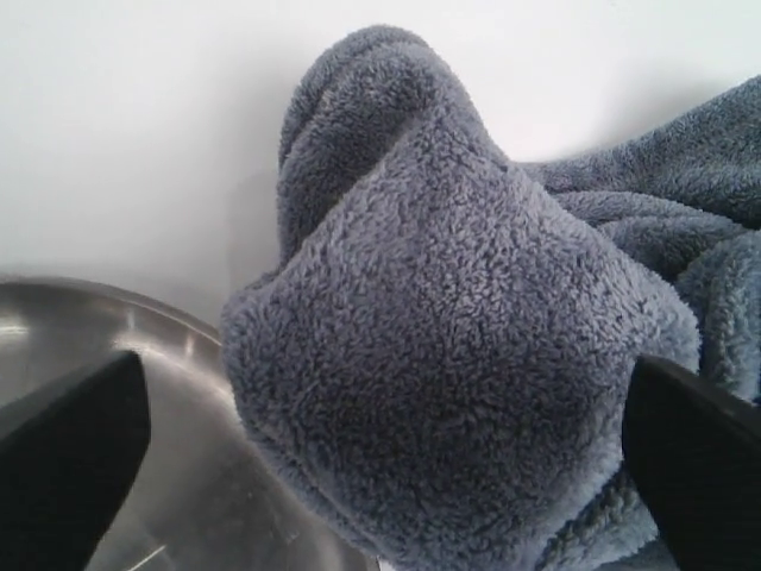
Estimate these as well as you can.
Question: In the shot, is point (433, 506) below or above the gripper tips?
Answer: Point (433, 506) appears below the gripper tips in the shot.

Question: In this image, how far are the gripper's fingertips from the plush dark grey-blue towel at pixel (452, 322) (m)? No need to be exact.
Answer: The plush dark grey-blue towel at pixel (452, 322) sits 0.03 metres from the gripper's fingertips.

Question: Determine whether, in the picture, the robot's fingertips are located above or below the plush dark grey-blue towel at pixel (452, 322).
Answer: The robot's fingertips appear below the plush dark grey-blue towel at pixel (452, 322) in the picture.

